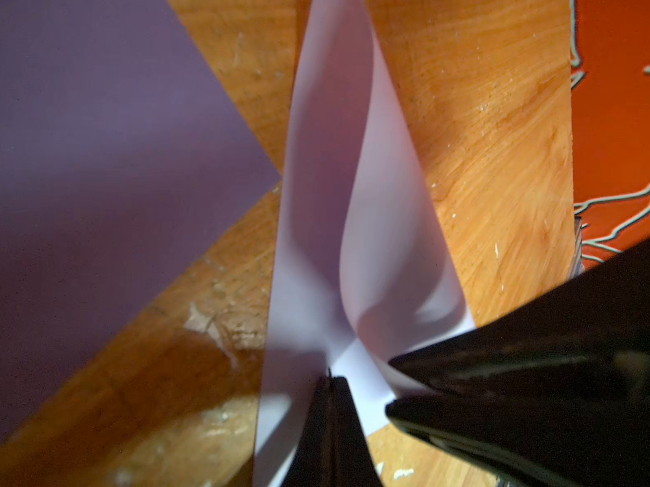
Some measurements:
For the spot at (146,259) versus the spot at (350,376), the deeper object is the spot at (350,376).
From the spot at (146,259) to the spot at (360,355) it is 3 inches.
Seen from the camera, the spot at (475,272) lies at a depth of 7 inches.
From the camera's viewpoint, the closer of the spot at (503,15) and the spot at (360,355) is the spot at (360,355).
